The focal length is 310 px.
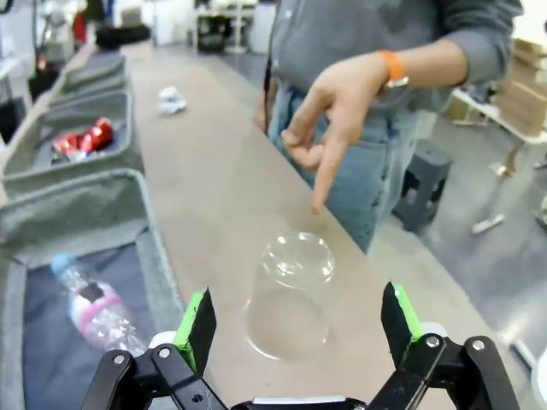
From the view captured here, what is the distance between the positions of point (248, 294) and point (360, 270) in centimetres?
14.1

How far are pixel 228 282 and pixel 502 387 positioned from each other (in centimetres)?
30.6

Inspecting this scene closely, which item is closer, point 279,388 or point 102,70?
point 279,388

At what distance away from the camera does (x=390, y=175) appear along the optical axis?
22.28 inches

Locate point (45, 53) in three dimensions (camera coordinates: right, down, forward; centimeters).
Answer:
(-154.6, -109.3, 152.8)

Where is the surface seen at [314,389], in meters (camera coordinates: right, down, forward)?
(0.039, 0.163, 0.258)

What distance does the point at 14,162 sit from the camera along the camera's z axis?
15.35 inches

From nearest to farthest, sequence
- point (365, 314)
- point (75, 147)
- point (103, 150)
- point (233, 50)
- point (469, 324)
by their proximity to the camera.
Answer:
point (365, 314)
point (75, 147)
point (103, 150)
point (469, 324)
point (233, 50)

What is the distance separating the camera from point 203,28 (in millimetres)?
4558

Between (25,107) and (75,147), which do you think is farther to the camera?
(25,107)

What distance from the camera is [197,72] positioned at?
3.159 ft

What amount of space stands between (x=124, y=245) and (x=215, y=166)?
0.723 ft

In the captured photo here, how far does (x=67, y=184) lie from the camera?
318 millimetres

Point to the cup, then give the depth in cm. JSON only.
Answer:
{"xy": [289, 295], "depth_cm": 33.9}

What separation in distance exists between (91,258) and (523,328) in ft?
6.494

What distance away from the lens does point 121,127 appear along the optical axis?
1.974 ft

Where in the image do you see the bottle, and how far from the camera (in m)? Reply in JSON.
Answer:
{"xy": [95, 311], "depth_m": 0.235}

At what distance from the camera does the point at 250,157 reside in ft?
1.817

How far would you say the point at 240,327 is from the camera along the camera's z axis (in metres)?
0.304
